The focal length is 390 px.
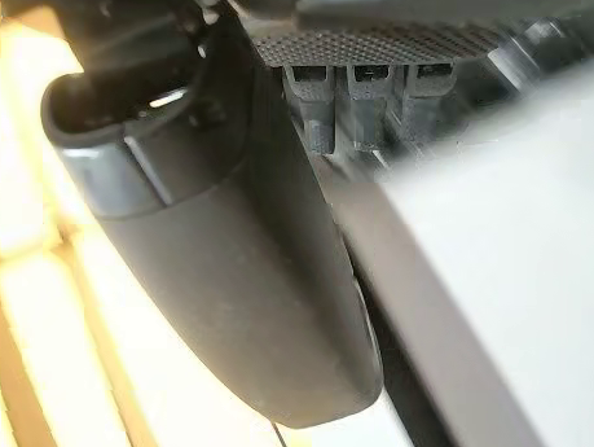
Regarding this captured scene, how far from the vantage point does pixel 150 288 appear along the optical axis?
0.072m

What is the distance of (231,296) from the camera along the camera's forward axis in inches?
2.75

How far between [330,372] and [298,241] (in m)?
0.041

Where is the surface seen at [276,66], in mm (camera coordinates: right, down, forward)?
(-5, -38, 96)

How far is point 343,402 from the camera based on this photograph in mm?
102

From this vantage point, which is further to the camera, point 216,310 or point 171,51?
point 216,310

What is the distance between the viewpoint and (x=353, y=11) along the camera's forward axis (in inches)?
1.98

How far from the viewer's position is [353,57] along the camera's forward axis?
3.35 inches

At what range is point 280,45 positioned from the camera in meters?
0.080

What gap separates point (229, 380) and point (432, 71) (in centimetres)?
10.3

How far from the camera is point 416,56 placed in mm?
80

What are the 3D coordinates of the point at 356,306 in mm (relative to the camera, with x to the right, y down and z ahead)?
(15, 20, 93)

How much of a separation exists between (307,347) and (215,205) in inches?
1.62

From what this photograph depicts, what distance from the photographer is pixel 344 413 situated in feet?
0.352

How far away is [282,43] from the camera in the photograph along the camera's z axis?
7.9 centimetres

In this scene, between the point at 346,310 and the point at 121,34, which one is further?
the point at 346,310

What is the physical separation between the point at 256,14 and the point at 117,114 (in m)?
0.024

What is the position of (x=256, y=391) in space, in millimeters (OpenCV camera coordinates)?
(-9, 40, 95)

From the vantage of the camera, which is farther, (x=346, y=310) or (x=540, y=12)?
(x=346, y=310)

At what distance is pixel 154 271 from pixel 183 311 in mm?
11

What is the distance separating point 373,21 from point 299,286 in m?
0.045
